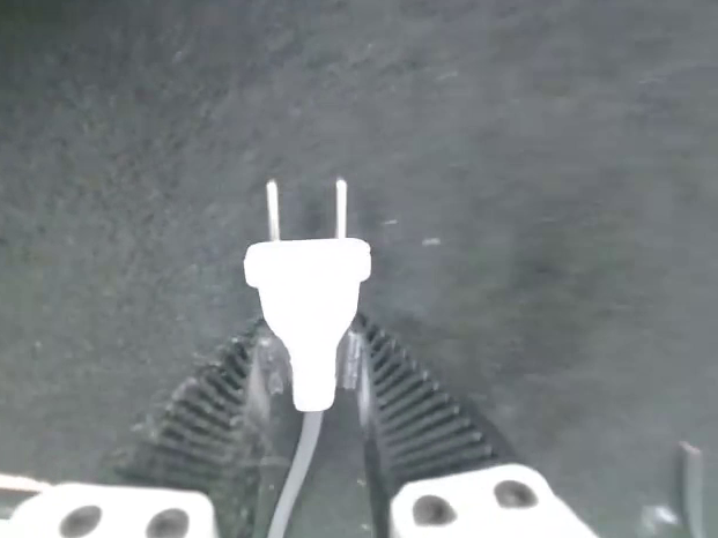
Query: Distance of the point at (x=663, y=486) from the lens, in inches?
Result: 6.5 in
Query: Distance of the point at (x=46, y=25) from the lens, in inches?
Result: 3.9 in
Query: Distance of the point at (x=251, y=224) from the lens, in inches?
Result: 4.7 in
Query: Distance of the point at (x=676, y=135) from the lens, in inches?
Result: 4.8 in
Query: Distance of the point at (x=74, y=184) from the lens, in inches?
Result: 4.4 in
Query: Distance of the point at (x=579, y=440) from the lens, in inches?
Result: 6.1 in
